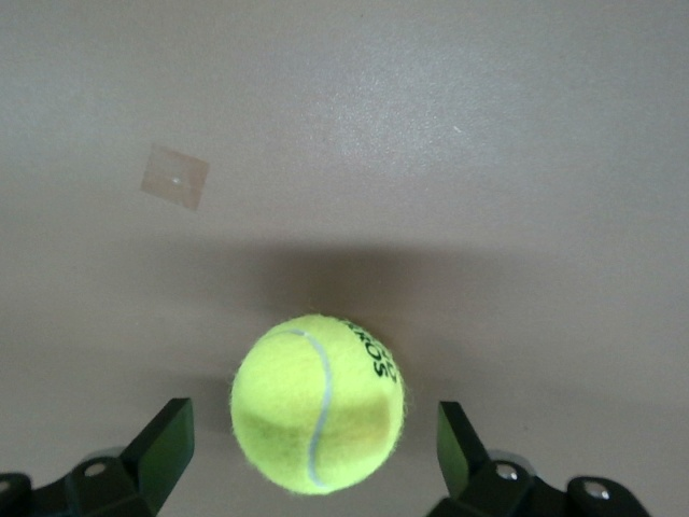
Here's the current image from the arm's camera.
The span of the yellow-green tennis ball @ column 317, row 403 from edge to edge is 7 cm.
